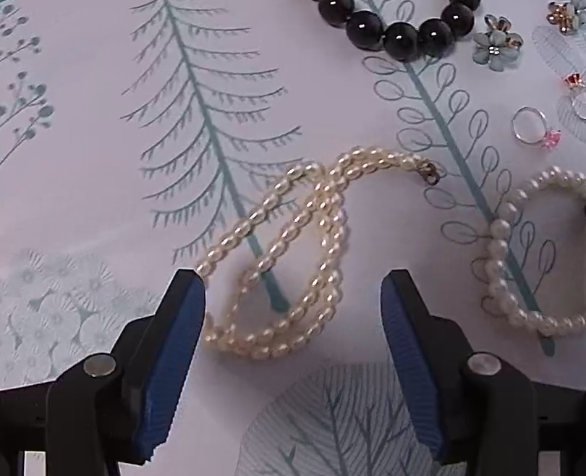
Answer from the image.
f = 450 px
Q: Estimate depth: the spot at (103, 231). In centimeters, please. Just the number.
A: 15.6
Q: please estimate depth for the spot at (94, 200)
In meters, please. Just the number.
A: 0.157
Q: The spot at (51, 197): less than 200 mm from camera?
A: yes
